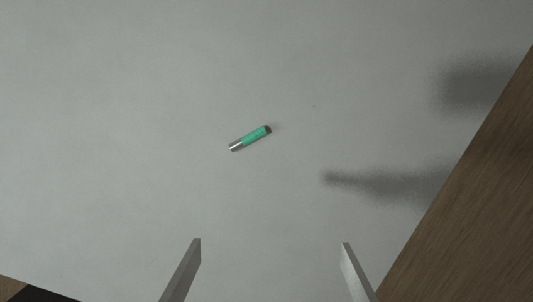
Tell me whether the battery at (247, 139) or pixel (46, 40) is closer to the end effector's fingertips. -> That would be the battery at (247, 139).
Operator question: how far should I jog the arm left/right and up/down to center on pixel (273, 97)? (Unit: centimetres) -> I'd say 0.1 centimetres right and 7.7 centimetres up.
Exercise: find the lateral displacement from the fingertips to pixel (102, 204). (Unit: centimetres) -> 20.2 centimetres left or so.
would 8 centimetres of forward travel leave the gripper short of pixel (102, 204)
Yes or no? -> yes
